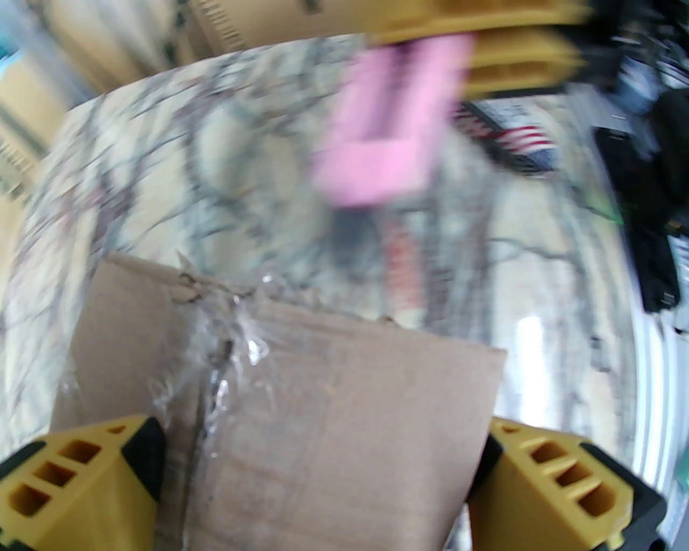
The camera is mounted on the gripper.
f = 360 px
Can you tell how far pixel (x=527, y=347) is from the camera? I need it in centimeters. Roughly 21.9 cm.
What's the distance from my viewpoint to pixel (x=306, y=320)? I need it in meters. About 0.089 m from the camera.
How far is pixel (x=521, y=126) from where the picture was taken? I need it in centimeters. Its depth is about 24.4 cm.
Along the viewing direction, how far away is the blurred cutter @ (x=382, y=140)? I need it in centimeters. I'd estimate 8.1 cm.
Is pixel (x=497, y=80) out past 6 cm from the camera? Yes
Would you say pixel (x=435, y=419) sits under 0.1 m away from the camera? Yes
